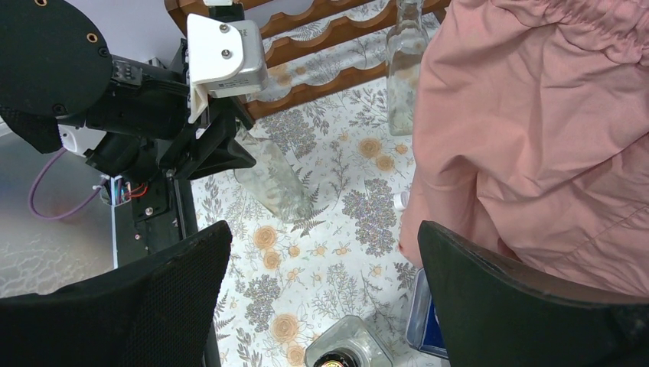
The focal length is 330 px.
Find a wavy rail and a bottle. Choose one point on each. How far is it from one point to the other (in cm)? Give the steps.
Wavy rail: at (345, 30), depth ≈ 51.9 cm
Bottle: at (269, 180), depth ≈ 42.0 cm
Difference in the image plane ≈ 25.9 cm
Depth difference = 51.9 - 42.0 = 9.9 cm
Total distance = √(difference in the image plane² + depth difference²) = √(25.9² + 9.9²) = 27.7 cm
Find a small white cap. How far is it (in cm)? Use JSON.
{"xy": [397, 198], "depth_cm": 51.3}
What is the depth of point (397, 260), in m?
0.51
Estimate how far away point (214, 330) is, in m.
0.51
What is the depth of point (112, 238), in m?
0.61
